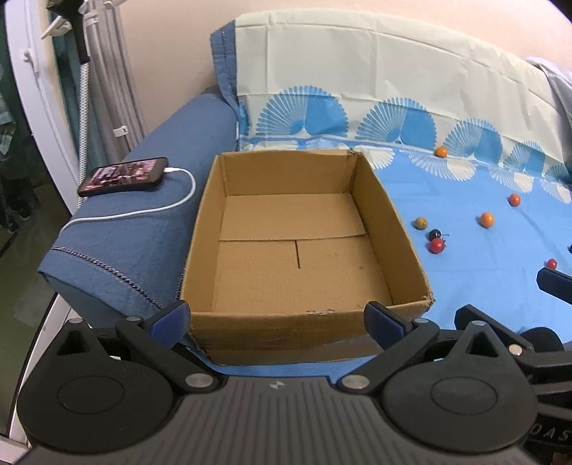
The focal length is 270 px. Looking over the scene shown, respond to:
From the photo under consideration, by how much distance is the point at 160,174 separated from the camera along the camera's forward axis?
36.0 centimetres

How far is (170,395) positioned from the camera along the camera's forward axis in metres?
0.051

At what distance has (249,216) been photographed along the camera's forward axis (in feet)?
1.622

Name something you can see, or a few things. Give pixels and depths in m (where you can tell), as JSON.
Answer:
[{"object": "red fruit", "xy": [437, 245], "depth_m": 0.446}, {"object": "phone", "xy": [123, 175], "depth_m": 0.359}, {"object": "white charging cable", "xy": [150, 211]}, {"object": "empty cardboard box", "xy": [389, 229], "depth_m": 0.370}]

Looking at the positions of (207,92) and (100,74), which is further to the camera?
(207,92)

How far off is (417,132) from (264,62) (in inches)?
19.43

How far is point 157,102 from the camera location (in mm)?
884

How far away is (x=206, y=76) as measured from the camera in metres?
0.808

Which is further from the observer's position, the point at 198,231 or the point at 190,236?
the point at 190,236

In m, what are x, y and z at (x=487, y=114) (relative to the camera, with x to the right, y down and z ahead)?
(0.679, -0.404, 0.593)

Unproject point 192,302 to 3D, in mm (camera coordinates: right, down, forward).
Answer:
(-99, 73, 286)

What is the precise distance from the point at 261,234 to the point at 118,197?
0.814 feet

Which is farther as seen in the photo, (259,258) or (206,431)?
(259,258)

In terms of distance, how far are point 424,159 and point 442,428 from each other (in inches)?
31.76

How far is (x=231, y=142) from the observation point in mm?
636

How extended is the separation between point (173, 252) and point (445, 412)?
1.210ft

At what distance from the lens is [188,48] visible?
0.728 metres

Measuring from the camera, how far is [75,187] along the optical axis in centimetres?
83.2
